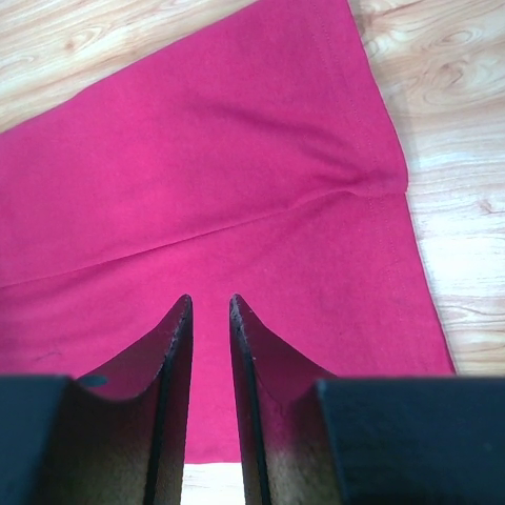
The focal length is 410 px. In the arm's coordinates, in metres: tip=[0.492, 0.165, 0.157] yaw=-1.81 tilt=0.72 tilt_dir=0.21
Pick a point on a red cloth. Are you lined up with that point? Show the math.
Red cloth: at (234, 163)
Where the gripper would land if lowered vertically: (285, 238)
Error right in the picture ≈ -0.034 m
Error up in the picture ≈ 0.048 m
Picture right, in the arm's axes = (cos(yaw), sin(yaw)) = (cos(-1.81), sin(-1.81)) = (-0.237, -0.972)
Picture up, in the arm's axes = (-sin(yaw), cos(yaw)) = (0.972, -0.237)
Move = error right × picture right + error up × picture up = -0.034 × (-0.237, -0.972) + 0.048 × (0.972, -0.237) = (0.055, 0.022) m
Goal = tip + move = (0.492, 0.165) + (0.055, 0.022) = (0.547, 0.187) m
Distance to move = √(0.055² + 0.022²) = 0.059 m
Lined up (within 0.02 m)? 0.059 ≥ 0.02, so no
